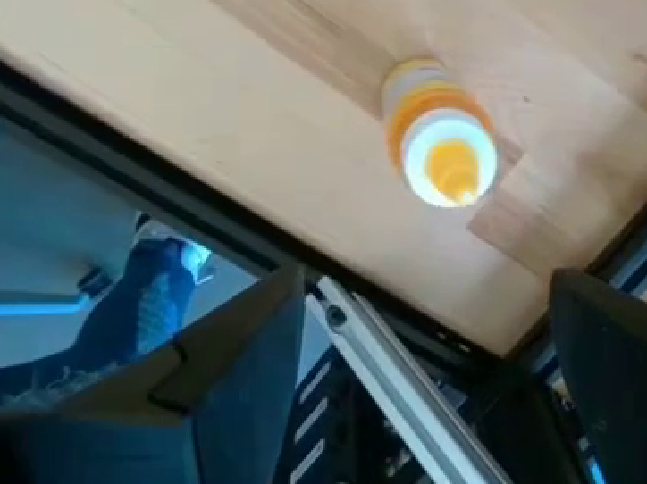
tool tip to the small orange-and-white bottle seen at (438, 136), distance please
Report lengths in metres. Format: JSON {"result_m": 0.070}
